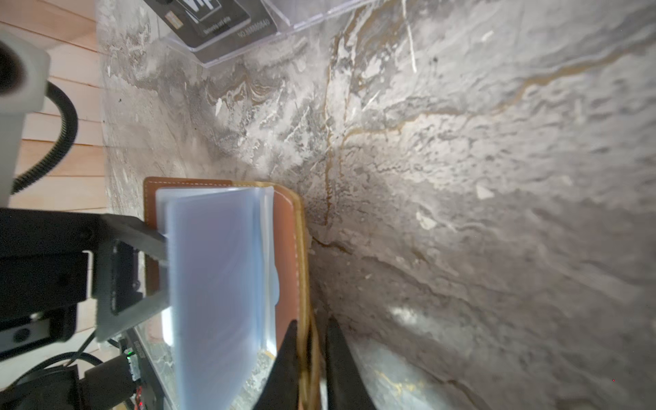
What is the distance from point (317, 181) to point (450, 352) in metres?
0.08

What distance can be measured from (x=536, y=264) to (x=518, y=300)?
0.038 feet

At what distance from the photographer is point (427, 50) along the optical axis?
0.259ft

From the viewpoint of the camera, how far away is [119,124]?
36.6cm

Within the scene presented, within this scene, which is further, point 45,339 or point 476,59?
point 45,339

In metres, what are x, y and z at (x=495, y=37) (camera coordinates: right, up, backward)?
(0.054, 0.045, -0.067)

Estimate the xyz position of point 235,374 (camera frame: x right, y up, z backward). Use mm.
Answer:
(-36, -75, -105)

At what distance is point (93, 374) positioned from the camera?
329mm

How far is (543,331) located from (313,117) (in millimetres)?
109

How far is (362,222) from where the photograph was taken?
0.328 ft

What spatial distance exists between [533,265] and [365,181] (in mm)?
58

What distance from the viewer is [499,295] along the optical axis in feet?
0.23

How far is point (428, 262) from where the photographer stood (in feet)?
0.28

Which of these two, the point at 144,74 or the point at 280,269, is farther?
the point at 144,74

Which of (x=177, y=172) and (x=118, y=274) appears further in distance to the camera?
(x=177, y=172)

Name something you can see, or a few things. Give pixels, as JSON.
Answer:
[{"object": "card holder", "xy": [287, 228]}, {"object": "clear sleeves", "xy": [212, 265]}]

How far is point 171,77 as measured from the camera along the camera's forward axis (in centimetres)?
22.3

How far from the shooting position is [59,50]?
0.45 m
